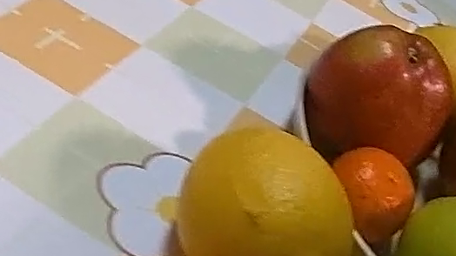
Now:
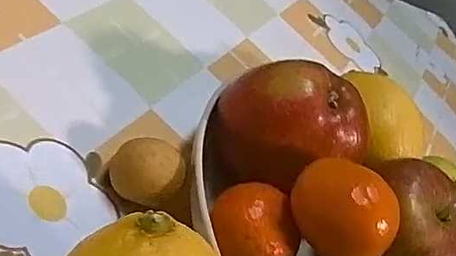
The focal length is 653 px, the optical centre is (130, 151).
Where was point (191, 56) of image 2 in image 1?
[267, 50]
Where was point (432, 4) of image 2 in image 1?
out of view
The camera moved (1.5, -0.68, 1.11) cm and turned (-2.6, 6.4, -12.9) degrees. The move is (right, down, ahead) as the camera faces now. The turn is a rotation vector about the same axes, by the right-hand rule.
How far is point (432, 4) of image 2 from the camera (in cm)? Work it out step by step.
Match in image 1: out of view, so can't triangulate
Depth ≈ 134.4 cm
